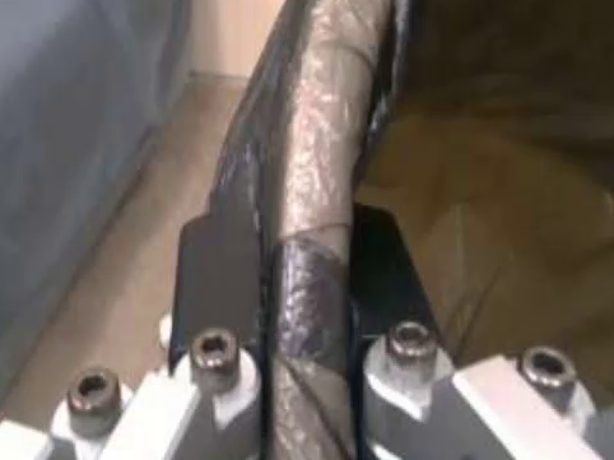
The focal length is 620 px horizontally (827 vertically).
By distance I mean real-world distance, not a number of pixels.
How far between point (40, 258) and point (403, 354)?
57.5cm

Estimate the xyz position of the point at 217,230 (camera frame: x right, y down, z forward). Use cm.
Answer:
(-1.8, 0.0, 12.7)

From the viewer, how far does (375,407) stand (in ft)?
0.328

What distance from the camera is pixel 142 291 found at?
80.8 cm

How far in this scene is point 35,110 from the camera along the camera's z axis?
0.569m

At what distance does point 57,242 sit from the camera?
63.2 cm

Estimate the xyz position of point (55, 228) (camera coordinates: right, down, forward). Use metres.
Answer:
(-0.259, 0.000, 0.624)

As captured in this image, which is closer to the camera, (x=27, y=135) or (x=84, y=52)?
(x=27, y=135)

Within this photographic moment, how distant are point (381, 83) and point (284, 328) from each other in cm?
4.3

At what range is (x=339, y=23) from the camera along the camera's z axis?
0.119 metres

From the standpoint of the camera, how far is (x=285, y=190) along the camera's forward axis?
11.2cm

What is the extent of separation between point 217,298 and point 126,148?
69.0cm

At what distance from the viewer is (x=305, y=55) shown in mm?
118

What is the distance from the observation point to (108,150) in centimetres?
71.9

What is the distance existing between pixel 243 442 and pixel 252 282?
0.024 meters

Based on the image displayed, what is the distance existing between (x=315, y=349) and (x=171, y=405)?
2.6 cm

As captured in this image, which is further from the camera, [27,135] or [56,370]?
[56,370]

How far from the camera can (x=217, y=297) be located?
111 mm

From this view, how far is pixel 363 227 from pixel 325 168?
0.018m

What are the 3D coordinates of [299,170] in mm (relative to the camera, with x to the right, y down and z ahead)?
(-1, -8, 112)
